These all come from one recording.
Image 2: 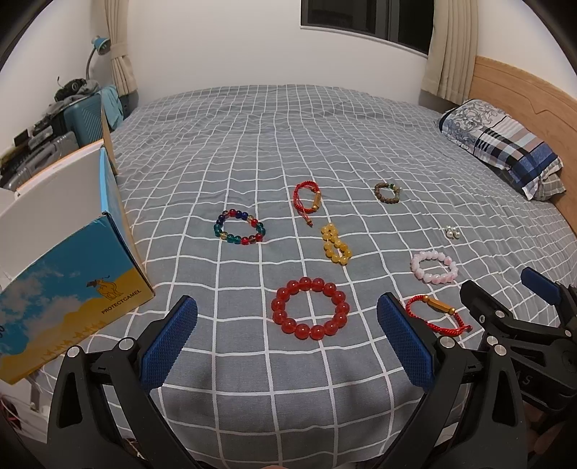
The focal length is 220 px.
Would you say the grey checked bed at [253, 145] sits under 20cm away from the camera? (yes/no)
no
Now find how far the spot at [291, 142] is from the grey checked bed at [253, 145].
Measured point to point, the grey checked bed at [253, 145] and the spot at [291, 142] are 10.3cm apart.
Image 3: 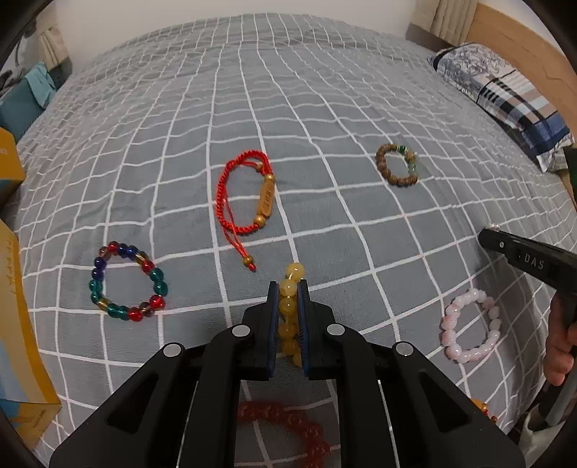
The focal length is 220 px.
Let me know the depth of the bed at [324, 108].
The camera sees the bed at [324, 108] at a depth of 24.4cm.
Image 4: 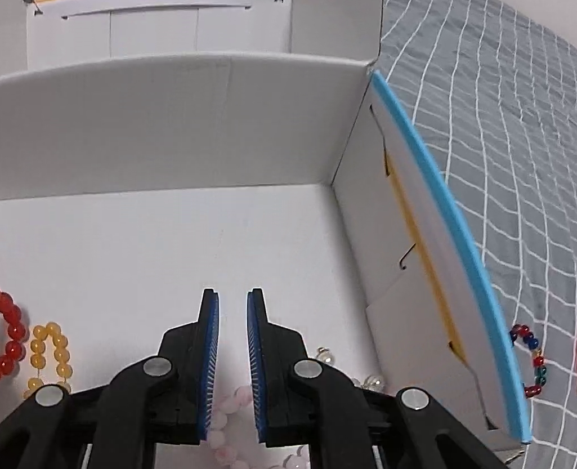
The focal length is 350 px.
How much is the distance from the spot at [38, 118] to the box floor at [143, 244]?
The real-world distance between the spot at [38, 118] and the box floor at [143, 244] is approximately 12.0cm.
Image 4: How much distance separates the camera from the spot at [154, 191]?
Relative to the camera, the spot at [154, 191] sits at a depth of 26.4cm.
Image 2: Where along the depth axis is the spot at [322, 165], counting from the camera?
The spot at [322, 165] lies at roughly 42.7cm from the camera.
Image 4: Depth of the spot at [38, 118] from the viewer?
Looking through the camera, the spot at [38, 118] is about 17.7cm away.
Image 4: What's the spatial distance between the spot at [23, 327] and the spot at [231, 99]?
The straight-line distance between the spot at [23, 327] and the spot at [231, 99] is 21.0cm.
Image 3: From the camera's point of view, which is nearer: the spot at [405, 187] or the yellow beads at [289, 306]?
Depth-wise, of the spot at [405, 187] and the yellow beads at [289, 306], the nearer is the yellow beads at [289, 306].
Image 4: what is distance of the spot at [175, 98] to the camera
The distance between the lens and the spot at [175, 98] is 19.7cm.
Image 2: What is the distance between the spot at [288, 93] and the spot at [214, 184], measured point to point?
The vector from the spot at [288, 93] to the spot at [214, 184] has a length of 82.2cm.
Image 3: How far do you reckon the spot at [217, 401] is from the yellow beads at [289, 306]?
Taking depth into account, the spot at [217, 401] and the yellow beads at [289, 306] are 7.1cm apart.
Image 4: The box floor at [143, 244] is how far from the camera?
The estimated depth of the box floor at [143, 244] from the camera is 23.8cm.
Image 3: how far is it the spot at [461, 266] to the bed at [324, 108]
The distance of the spot at [461, 266] from the bed at [324, 108] is about 23.5cm.
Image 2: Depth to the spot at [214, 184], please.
The image puts the spot at [214, 184] at a depth of 35.7cm.
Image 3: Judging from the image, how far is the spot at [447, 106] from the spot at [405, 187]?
The real-world distance between the spot at [447, 106] and the spot at [405, 187] is approximately 40.8cm.
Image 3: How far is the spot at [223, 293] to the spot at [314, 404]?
Measured in 3D, the distance from the spot at [223, 293] to the spot at [314, 404] is 8.7cm.
